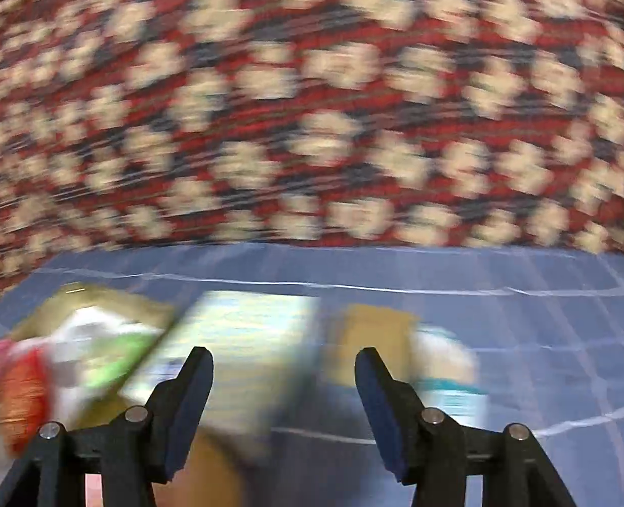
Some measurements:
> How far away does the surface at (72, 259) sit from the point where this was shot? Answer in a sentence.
The surface at (72, 259) is at a depth of 49.9 cm.
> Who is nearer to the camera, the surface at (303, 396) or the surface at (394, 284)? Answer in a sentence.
From the camera's viewpoint, the closer of the surface at (303, 396) and the surface at (394, 284) is the surface at (303, 396).
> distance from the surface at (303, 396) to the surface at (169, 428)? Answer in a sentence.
The straight-line distance between the surface at (303, 396) and the surface at (169, 428) is 16.8 cm.
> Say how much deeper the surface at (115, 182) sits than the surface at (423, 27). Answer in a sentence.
Relative to the camera, the surface at (115, 182) is deeper than the surface at (423, 27) by 13.5 cm.
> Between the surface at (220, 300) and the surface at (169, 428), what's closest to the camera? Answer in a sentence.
In the depth comparison of the surface at (220, 300) and the surface at (169, 428), the closer one is the surface at (169, 428).
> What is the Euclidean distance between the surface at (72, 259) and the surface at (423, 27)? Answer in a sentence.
The segment joining the surface at (72, 259) and the surface at (423, 27) has a length of 71.7 cm.
